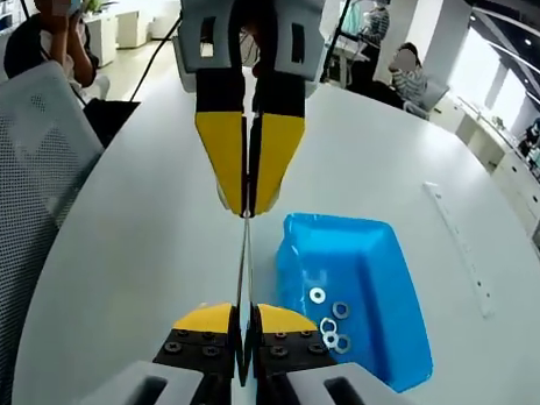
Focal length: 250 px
<question>Estimate, in the real 3D scene, the distance from the blue container at (x=353, y=248) to the washers at (x=327, y=322).
[A] 17 cm [B] 31 cm [C] 58 cm [D] 9 cm</question>
<answer>D</answer>
<question>Am I right that the washers at (x=327, y=322) is closer to the camera than point (x=246, y=198), or not?
[A] Yes [B] No</question>
<answer>B</answer>
<question>Please tell me the depth of the blue container at (x=353, y=248) as seen from the camera.
[A] 15 cm [B] 46 cm [C] 8 cm [D] 26 cm</question>
<answer>D</answer>
